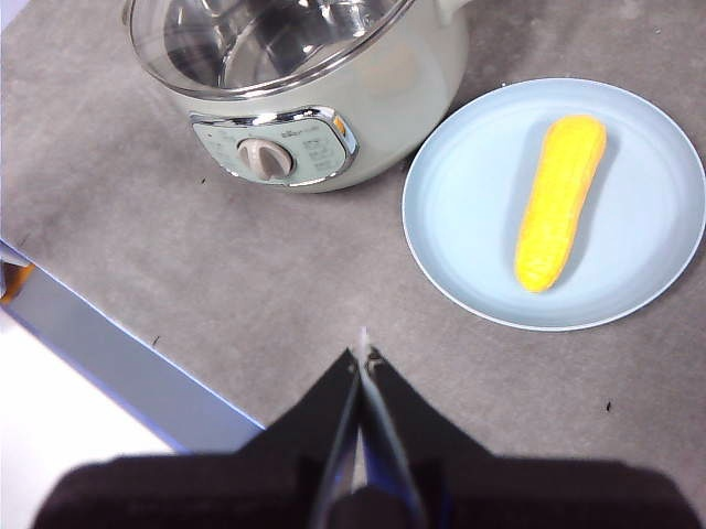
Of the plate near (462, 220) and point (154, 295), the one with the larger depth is point (154, 295).
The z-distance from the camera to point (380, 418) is 9.4 centimetres.
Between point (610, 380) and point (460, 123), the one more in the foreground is point (610, 380).
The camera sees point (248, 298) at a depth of 41.5 centimetres.
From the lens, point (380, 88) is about 33.2 centimetres away.
